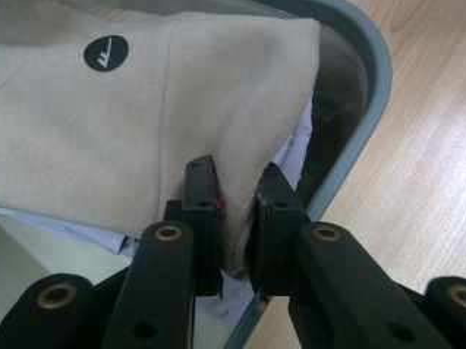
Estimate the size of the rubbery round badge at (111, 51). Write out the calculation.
Physical span ≈ 2.1 cm
Edge pixels: (87, 63), (126, 44)
Span in pixels = √((126 - 87)² + (63 - 44)²) = 43 px
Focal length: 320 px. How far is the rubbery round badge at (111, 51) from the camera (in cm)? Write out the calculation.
Distance from the camera = focal length × physical span / span in pixels = 320 × 2.1 / 43 = 15.6 cm
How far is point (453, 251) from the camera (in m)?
0.16
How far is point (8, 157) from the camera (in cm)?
14.2
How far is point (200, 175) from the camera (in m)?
0.10
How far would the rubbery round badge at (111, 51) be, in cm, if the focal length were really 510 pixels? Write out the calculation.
Distance from the camera = focal length × physical span / span in pixels = 510 × 2.1 / 43 = 24.9 cm
